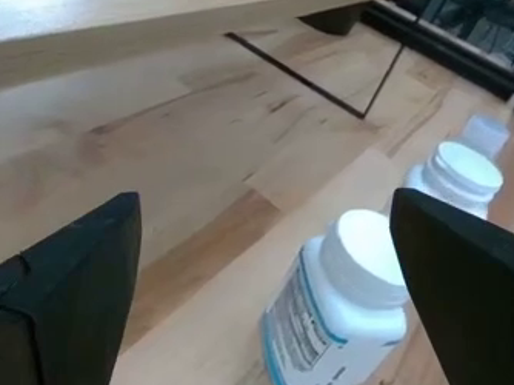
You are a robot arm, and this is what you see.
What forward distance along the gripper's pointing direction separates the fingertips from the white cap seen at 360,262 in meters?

~0.061 meters

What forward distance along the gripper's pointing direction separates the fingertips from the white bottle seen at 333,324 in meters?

~0.059 meters

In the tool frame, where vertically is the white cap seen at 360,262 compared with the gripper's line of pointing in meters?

0.055 meters down

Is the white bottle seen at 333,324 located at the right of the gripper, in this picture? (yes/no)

yes

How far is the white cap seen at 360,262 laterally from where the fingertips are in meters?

0.042 meters to the right

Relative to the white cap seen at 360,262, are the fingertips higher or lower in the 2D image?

higher

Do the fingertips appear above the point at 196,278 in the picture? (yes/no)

yes

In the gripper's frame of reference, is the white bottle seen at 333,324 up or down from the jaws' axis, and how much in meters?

0.083 meters down

